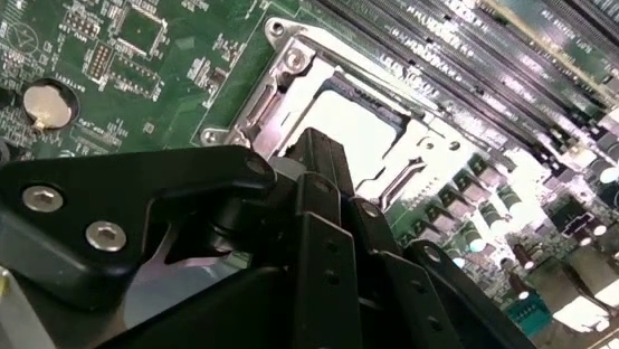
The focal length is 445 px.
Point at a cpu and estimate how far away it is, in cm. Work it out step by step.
Position in the image: (363, 120)
Edge pixels: (306, 115), (384, 162)
Size in the image = sqrt((384 - 306)^2 + (162 - 115)^2) = 91 px
Physical size ≈ 4.1 cm
Depth = focal length * physical size / size in the image = 445 * 4.1 / 91 = 20.0 cm
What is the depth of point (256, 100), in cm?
18.6
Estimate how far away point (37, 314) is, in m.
0.069
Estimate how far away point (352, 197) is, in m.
0.133
